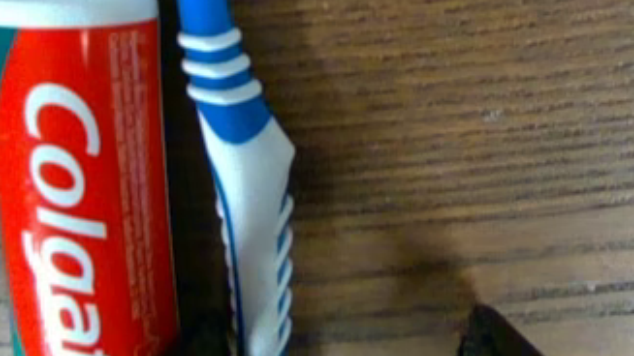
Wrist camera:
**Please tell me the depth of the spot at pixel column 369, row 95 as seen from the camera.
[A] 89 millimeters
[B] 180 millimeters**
[A] 89 millimeters

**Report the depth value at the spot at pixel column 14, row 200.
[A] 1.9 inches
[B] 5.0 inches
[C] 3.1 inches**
[C] 3.1 inches

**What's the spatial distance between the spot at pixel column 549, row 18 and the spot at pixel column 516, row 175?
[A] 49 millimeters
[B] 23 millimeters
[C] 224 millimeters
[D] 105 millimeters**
[B] 23 millimeters

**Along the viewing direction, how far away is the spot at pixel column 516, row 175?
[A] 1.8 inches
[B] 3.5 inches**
[B] 3.5 inches

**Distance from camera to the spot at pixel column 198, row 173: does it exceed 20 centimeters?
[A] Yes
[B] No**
[B] No

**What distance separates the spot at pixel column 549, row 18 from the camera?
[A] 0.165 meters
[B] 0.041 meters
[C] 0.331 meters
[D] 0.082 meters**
[D] 0.082 meters

